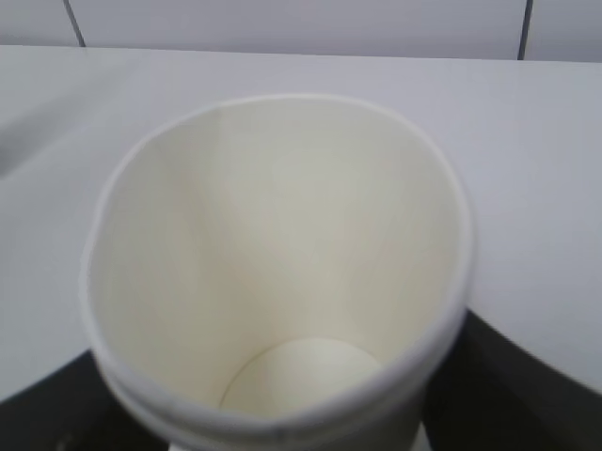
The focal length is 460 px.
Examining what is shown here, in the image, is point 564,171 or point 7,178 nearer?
point 564,171

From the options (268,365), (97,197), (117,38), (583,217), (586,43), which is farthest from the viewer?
(117,38)

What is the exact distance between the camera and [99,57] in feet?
1.426

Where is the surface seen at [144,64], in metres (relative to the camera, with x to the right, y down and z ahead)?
(-0.139, -0.126, 0.406)

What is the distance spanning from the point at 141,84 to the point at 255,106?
292 millimetres

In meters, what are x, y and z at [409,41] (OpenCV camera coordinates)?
(0.081, -0.127, 0.352)

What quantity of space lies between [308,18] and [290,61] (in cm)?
3.7

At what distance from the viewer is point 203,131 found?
0.115 m

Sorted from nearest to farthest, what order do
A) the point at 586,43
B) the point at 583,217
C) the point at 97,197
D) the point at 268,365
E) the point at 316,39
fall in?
the point at 268,365 < the point at 583,217 < the point at 97,197 < the point at 586,43 < the point at 316,39

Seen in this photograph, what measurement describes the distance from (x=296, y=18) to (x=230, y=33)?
0.066 m

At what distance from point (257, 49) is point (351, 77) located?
0.114 metres

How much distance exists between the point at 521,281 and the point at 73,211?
0.215 m

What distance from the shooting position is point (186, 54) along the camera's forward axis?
41.1 cm

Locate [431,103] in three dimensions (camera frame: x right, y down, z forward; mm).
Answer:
(79, -65, 286)

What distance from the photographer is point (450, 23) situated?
1.094ft

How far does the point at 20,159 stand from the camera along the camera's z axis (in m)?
0.298

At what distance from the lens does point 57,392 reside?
0.070m

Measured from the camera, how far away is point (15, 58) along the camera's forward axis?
1.522 ft

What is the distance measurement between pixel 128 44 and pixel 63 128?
165 mm

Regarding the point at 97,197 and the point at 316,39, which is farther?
the point at 316,39

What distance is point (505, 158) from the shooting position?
0.233 meters

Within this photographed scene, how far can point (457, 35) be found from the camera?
0.336 m

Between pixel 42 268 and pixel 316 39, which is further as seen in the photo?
pixel 316 39
